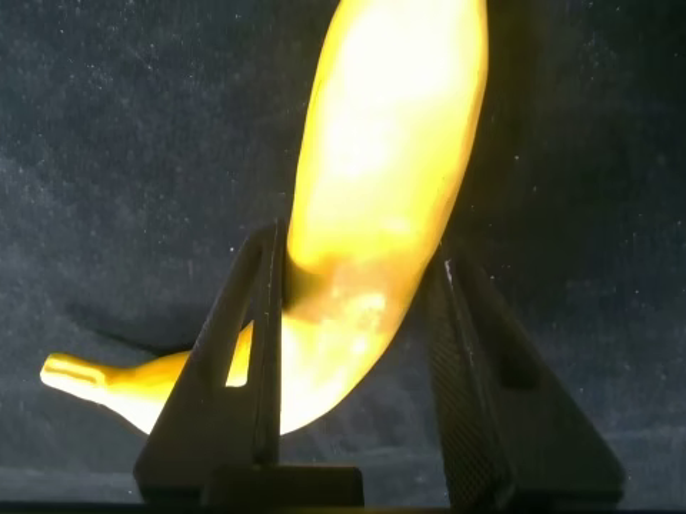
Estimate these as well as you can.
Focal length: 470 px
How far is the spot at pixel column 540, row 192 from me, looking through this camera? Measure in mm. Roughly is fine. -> 117
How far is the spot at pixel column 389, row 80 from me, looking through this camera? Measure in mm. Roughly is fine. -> 82
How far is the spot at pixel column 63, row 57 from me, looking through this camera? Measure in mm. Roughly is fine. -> 101
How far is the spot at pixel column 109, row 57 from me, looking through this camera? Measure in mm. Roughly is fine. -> 101
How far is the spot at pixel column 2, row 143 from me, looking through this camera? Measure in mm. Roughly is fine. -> 118
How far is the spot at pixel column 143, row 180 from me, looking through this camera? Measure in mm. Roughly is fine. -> 123
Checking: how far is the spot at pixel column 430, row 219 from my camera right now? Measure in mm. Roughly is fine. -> 97
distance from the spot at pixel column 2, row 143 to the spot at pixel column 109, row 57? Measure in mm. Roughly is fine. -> 44
